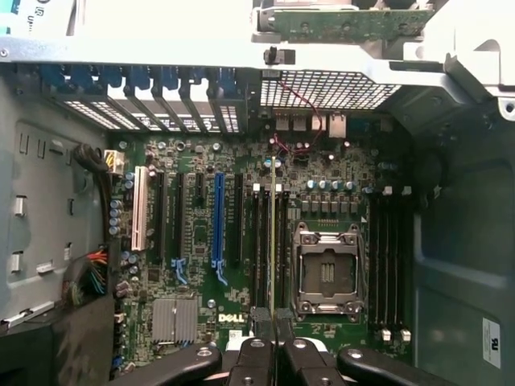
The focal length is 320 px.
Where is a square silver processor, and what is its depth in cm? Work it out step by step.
Location: (326, 261)
Opposite edges: (327, 314), (329, 232)
Size in pixels = sqrt((329 - 327)^2 + (314 - 232)^2) = 82 px
Real size: about 8.4 cm
Depth = focal length * real size / size in pixels = 320 * 8.4 / 82 = 32.8 cm
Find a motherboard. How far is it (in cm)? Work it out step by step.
Location: (233, 224)
Opposite edges: (122, 253), (392, 239)
Size in pixels = sqrt((392 - 122)^2 + (253 - 239)^2) = 270 px
Real size: about 28.6 cm
Depth = focal length * real size / size in pixels = 320 * 28.6 / 270 = 33.9 cm
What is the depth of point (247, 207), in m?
0.34
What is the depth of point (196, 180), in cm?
33.3
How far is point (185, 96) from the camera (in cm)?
23.6
